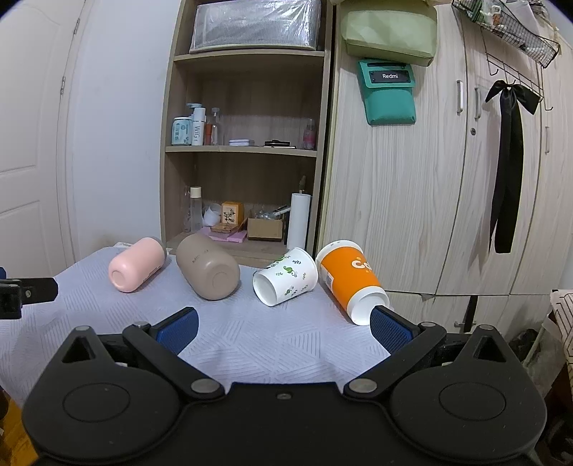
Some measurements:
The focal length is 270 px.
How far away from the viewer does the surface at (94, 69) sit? About 90 cm.
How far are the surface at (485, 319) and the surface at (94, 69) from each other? About 216 cm.
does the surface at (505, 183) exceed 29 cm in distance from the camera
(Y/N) Y.
